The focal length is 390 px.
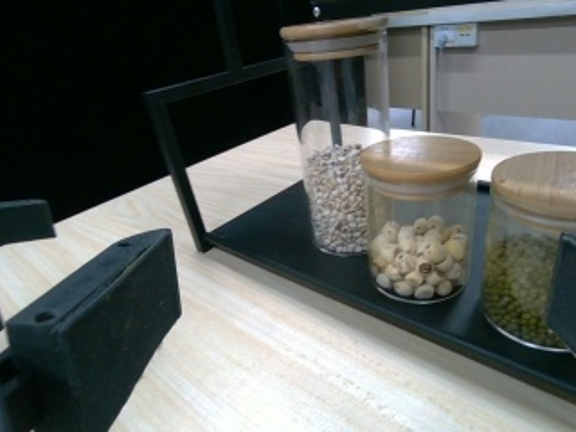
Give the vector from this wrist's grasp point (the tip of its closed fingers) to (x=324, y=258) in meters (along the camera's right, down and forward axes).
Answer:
(0.011, 0.027, 0.197)

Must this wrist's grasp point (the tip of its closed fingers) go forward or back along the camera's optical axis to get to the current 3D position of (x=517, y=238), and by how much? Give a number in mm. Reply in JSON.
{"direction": "forward", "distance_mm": 72}

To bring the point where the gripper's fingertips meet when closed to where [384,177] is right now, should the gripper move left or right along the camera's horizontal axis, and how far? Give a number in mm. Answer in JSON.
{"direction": "right", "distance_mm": 37}

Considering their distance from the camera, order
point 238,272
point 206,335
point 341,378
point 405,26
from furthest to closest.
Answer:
point 405,26 > point 238,272 > point 206,335 > point 341,378

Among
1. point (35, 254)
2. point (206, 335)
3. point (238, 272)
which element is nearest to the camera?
point (206, 335)

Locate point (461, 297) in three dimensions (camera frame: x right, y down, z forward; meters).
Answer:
(0.111, 0.052, 0.240)

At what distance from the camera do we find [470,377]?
0.197 metres

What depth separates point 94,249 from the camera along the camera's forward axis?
1.332 ft

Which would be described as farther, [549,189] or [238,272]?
[238,272]

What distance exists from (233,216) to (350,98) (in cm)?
20.5

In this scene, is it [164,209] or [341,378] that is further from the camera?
[164,209]

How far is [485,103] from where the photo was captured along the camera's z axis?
1.809m

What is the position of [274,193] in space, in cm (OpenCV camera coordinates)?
(-1.4, -2.6, 45.7)

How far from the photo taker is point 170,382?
23.6 centimetres

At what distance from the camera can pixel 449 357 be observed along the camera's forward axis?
0.211 m

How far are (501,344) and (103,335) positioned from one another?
8.06 inches

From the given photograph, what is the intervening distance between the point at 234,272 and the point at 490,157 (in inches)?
13.25

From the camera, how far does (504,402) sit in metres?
0.181

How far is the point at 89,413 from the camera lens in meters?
0.065

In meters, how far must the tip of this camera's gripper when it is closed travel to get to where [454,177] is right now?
0.131

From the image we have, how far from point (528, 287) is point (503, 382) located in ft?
0.167

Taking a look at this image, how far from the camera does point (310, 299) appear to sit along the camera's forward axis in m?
0.279

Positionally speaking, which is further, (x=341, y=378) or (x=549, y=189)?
(x=341, y=378)

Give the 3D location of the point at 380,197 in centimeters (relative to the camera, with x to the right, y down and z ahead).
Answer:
(5.6, -1.1, 23.2)

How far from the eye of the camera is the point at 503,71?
5.531ft

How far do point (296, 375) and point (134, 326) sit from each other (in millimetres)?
164

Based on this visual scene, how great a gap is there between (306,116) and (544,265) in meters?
0.172
